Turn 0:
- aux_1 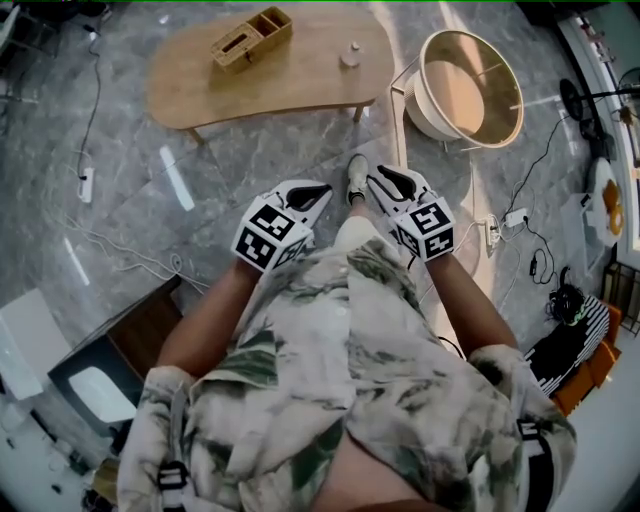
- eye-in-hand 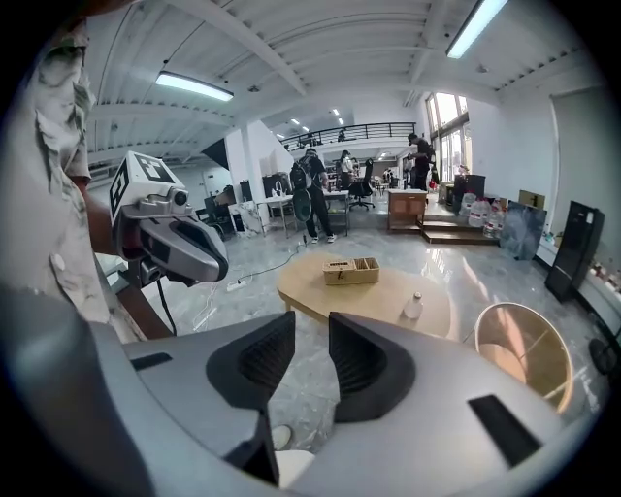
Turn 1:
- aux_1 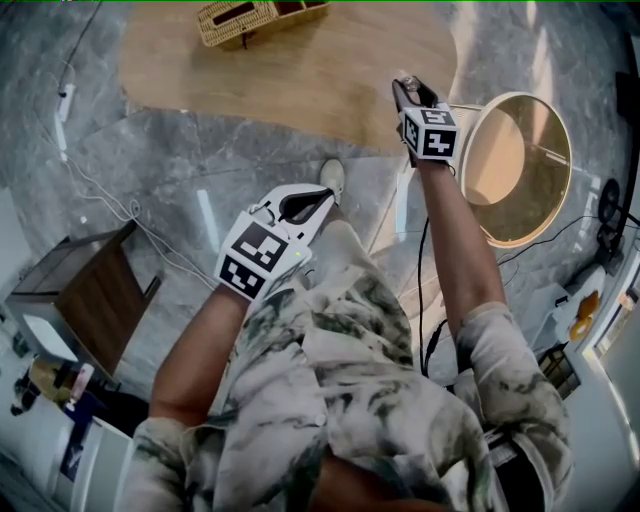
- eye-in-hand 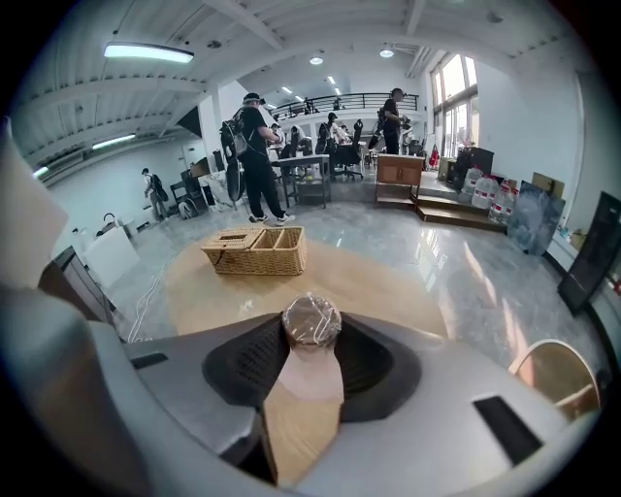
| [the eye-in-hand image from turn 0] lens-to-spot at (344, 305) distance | 2 feet |
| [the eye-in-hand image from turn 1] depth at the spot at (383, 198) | 7 feet |
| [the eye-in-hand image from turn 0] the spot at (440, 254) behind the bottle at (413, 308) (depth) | 4 feet |
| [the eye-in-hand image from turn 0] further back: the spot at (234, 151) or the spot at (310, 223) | the spot at (234, 151) |
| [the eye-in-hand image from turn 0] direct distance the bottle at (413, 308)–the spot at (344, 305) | 1 foot |
